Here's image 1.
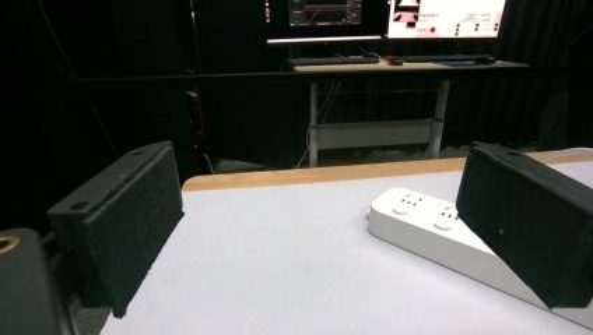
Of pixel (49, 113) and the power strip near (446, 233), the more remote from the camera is pixel (49, 113).
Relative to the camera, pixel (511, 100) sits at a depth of 258.3 centimetres.
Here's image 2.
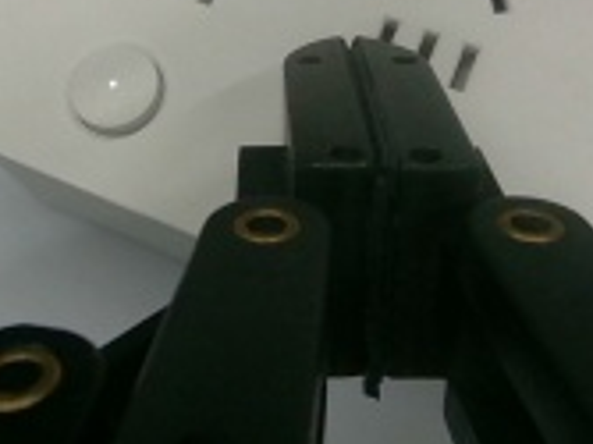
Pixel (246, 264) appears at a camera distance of 7.3 centimetres.
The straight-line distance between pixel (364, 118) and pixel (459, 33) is 4.0 centimetres.
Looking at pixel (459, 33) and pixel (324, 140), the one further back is pixel (459, 33).
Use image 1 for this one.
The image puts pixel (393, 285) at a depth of 26.0 centimetres.
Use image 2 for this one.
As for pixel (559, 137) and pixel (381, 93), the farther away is pixel (559, 137).
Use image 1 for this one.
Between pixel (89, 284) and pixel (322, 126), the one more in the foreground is pixel (89, 284).
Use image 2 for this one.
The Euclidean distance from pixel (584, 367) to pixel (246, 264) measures 3.0 centimetres.
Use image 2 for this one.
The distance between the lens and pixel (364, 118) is 9.1 centimetres.
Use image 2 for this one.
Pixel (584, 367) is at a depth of 6.1 centimetres.
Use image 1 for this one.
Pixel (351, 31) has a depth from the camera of 152.3 centimetres.
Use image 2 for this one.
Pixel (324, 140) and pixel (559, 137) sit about 4.7 centimetres from each other.
